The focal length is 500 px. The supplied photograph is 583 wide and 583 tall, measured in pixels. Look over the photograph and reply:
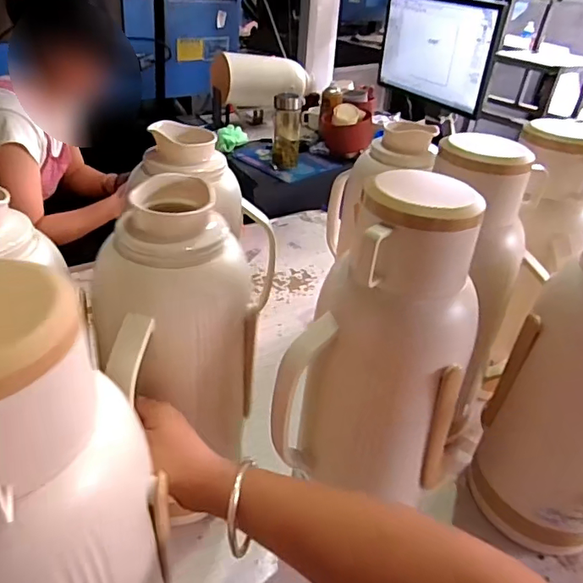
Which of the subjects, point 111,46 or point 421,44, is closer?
point 111,46

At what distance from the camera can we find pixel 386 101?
252.6cm

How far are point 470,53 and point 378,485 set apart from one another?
122.1 centimetres

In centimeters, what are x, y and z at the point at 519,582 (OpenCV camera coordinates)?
(12.3, 15.6, 27.7)

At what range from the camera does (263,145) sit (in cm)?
150.5

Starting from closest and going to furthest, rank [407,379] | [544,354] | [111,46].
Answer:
[407,379] → [544,354] → [111,46]

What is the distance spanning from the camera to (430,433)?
0.495m

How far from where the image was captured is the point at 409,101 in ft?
5.386

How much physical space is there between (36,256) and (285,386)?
249 millimetres

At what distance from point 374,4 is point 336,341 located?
8.360 feet

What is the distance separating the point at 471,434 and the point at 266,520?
488 mm

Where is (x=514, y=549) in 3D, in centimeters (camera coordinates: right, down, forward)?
(27.2, 31.3, 62.7)

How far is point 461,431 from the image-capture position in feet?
2.522

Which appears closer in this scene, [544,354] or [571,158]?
[544,354]

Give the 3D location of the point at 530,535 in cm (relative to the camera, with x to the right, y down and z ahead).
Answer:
(28.0, 28.5, 60.3)

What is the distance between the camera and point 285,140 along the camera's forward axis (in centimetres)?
130.6

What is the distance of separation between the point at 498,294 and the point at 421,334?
221mm

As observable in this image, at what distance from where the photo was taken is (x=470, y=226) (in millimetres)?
414

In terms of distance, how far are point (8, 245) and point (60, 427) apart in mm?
226

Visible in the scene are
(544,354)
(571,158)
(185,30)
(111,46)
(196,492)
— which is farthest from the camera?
(185,30)

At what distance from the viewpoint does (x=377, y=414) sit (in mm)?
473

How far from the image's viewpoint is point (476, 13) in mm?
1269
